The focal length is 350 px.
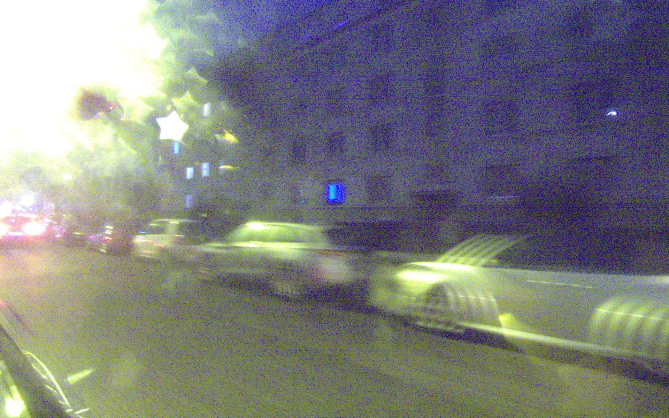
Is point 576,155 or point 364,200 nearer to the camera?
point 576,155

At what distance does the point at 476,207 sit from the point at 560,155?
13.4ft

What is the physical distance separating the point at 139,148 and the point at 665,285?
25533 mm

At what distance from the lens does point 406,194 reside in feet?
64.6

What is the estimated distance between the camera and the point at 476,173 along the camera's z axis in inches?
677

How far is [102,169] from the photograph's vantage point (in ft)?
80.5

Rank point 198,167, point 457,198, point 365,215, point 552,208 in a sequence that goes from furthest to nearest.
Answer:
point 198,167, point 365,215, point 457,198, point 552,208

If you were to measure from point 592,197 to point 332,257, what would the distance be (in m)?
9.17

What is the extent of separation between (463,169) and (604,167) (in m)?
5.59

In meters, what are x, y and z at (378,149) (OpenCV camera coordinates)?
(3.12, -3.56, 22.04)

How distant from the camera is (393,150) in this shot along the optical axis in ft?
66.8

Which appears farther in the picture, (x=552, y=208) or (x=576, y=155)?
(x=576, y=155)

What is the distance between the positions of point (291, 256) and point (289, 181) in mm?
20259

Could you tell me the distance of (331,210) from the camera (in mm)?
23195

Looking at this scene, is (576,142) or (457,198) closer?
(576,142)

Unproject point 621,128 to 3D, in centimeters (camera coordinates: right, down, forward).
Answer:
(1144, -302, 1361)

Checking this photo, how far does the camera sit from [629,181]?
1337 cm

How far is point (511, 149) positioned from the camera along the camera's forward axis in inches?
637

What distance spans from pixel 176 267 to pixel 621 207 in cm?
1615

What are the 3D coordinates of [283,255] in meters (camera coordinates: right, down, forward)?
(-0.84, 0.85, 6.35)

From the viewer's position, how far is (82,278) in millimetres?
8748

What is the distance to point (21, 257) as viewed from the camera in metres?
14.1

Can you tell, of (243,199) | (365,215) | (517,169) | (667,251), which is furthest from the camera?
(243,199)
